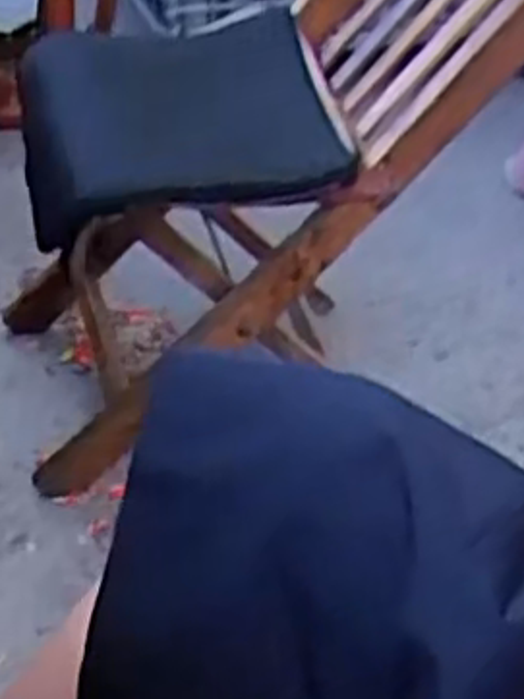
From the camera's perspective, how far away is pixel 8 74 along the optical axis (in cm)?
186.9

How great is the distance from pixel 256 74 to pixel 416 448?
0.808 meters

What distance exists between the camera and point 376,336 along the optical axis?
5.029ft

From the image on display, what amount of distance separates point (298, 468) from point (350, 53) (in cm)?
80.2

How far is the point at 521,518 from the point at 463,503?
2.7 centimetres

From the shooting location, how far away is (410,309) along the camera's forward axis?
5.175 ft

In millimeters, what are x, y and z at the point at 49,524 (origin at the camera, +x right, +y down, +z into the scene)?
(-227, 187, 1222)

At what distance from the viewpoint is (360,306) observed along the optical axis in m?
1.570

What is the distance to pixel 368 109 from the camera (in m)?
1.207

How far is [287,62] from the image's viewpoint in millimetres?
1304

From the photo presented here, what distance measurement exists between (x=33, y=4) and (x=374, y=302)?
0.760m

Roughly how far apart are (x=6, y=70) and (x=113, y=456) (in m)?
0.899

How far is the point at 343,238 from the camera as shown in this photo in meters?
1.157

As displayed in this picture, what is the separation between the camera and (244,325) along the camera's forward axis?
117.6 cm

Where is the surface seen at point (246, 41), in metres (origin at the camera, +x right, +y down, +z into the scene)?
(-0.020, -0.328, 1.314)

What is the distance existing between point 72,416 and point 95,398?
0.141 feet

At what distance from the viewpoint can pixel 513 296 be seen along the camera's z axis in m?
1.608

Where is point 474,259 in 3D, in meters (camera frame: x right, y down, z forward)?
(0.289, -0.118, 1.666)
